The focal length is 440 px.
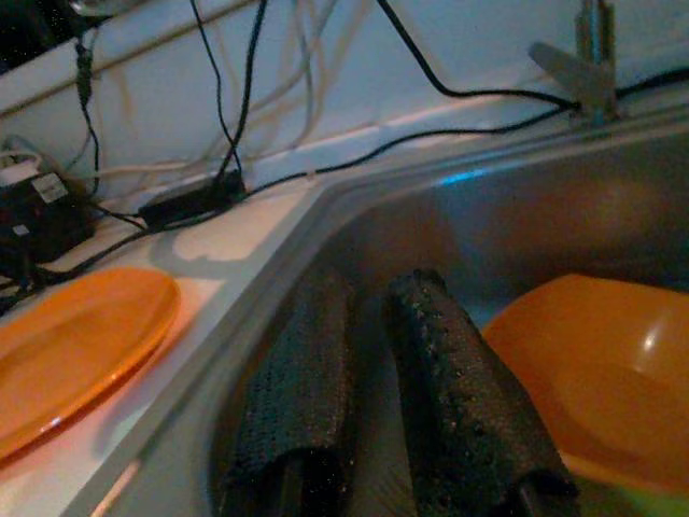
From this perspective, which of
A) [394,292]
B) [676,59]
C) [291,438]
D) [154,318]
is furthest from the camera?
[676,59]

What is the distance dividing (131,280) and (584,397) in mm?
393

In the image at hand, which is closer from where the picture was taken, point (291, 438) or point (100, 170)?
point (291, 438)

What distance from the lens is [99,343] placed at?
12.69 inches

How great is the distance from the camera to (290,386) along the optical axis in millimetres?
62

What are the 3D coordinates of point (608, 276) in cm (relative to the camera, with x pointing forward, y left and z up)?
(38.9, -24.1, -1.9)

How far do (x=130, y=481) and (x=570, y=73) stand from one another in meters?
0.392

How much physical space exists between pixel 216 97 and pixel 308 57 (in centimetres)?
12.1

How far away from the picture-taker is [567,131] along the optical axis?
367 mm

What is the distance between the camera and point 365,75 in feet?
1.469

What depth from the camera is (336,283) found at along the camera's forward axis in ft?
0.292

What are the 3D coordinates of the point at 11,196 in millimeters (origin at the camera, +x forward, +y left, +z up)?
(559, 437, 77)

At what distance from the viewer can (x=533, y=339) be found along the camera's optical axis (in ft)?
1.220

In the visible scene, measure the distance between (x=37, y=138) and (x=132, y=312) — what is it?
460 mm

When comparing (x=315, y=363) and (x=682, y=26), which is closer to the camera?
(x=315, y=363)

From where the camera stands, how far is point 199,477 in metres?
0.186

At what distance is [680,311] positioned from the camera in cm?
34.0

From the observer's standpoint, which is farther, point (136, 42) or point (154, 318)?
point (136, 42)

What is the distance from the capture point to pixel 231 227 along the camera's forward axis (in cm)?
46.0

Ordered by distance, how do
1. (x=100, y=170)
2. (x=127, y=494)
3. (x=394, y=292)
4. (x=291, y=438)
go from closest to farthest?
(x=291, y=438), (x=394, y=292), (x=127, y=494), (x=100, y=170)

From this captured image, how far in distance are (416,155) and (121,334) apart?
1.046ft

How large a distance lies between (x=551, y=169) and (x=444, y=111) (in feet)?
0.440

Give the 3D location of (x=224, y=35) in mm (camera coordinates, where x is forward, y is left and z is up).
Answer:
(452, 127, 233)
